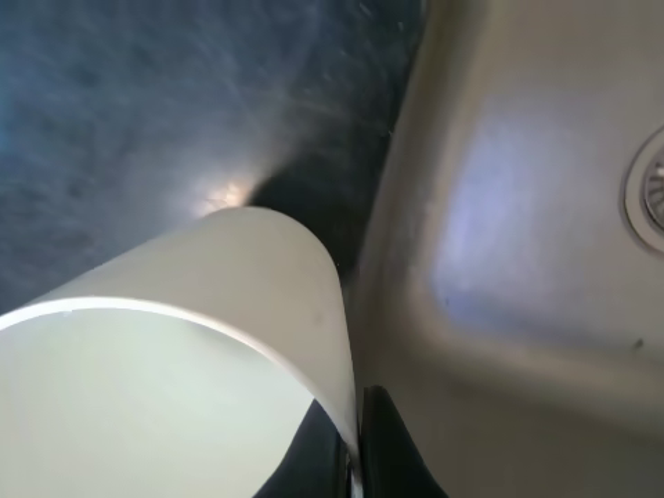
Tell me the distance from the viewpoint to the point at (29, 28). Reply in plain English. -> The distance from the camera to the point at (29, 28) is 0.150 meters.
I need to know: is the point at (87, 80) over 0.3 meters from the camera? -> No
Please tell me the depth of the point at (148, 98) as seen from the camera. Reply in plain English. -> From the viewpoint of this photo, the point at (148, 98) is 0.151 meters away.
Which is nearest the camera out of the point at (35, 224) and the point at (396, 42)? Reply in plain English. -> Depth-wise, of the point at (35, 224) and the point at (396, 42), the nearer is the point at (396, 42).
